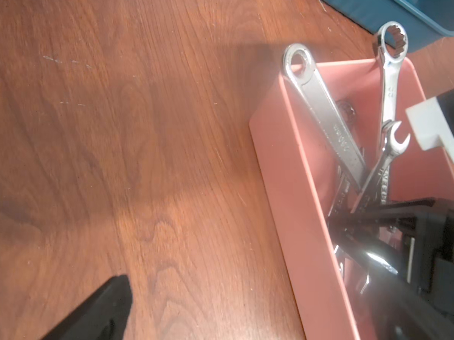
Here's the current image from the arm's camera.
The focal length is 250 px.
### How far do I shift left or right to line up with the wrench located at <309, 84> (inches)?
right by 1.6

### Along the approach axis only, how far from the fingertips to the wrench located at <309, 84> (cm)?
12.0

